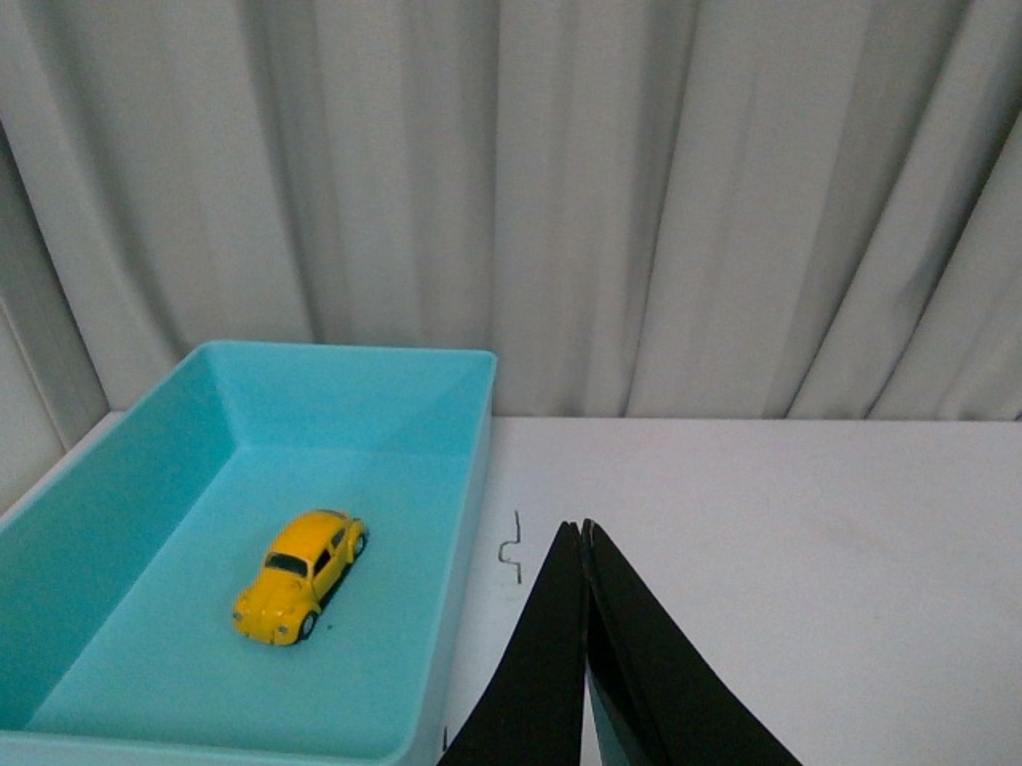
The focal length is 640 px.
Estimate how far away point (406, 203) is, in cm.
47.9
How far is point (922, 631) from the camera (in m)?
0.408
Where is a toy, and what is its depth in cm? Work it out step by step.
Position in the image: (278, 610)
Opposite edges: (258, 640), (338, 513)
Apparent size = sqrt((338 - 258)^2 + (640 - 513)^2) = 150 px
Actual size: about 9.0 cm
Depth = focal length * actual size / apparent size = 640 * 9.0 / 150 = 38.4 cm
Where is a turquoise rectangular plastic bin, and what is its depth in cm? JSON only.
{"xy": [130, 559], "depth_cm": 42.0}
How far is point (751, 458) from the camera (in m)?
0.551
